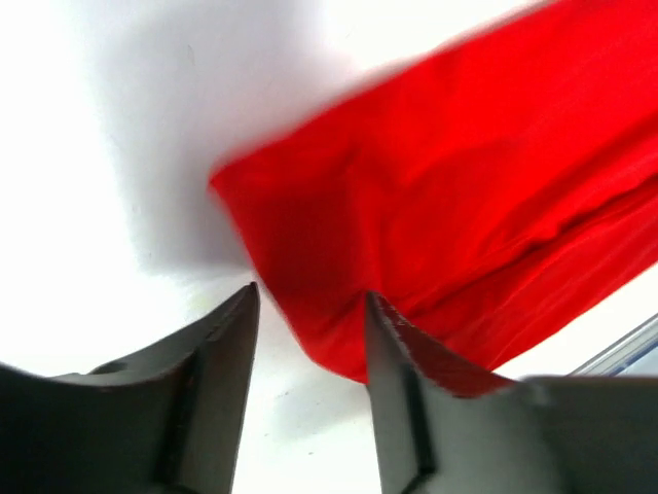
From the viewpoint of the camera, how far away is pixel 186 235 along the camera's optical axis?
0.466 ft

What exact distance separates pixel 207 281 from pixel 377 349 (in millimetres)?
78

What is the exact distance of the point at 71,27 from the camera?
9.8cm

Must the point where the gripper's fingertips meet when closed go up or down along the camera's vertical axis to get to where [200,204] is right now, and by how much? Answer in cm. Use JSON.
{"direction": "up", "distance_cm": 3.3}

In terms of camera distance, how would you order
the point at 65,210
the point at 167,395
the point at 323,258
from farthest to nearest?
the point at 323,258, the point at 65,210, the point at 167,395

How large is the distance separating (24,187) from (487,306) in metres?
0.215

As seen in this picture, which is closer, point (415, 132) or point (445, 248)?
point (415, 132)

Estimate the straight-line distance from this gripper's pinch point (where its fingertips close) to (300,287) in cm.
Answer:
2.1

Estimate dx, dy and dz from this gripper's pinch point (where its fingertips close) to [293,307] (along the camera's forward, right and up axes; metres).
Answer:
(0.025, -0.009, -0.007)

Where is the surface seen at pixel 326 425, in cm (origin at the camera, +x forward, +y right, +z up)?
(25.8, -0.1, -11.3)

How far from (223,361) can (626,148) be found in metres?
0.225

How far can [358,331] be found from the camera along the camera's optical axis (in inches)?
7.75

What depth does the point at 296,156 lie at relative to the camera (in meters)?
0.139

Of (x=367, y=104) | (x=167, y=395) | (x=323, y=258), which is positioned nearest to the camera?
(x=167, y=395)

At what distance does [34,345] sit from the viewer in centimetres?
14.2

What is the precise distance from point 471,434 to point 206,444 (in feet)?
0.205

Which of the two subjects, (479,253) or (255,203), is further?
(479,253)

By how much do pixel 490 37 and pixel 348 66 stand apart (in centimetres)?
5.8

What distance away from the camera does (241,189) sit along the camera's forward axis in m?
0.138

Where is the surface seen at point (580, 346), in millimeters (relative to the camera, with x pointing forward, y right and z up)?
(363, 231, -88)

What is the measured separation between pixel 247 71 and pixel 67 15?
0.150ft

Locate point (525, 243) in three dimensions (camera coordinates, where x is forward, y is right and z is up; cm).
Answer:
(21.6, 10.7, 0.3)

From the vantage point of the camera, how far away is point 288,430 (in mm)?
244

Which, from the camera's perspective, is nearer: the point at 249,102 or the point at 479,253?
the point at 249,102

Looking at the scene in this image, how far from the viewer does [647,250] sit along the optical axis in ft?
0.928

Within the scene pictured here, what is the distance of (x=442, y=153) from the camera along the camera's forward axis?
0.160 m

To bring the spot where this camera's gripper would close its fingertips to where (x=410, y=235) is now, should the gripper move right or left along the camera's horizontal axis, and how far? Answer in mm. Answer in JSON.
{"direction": "right", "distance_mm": 43}
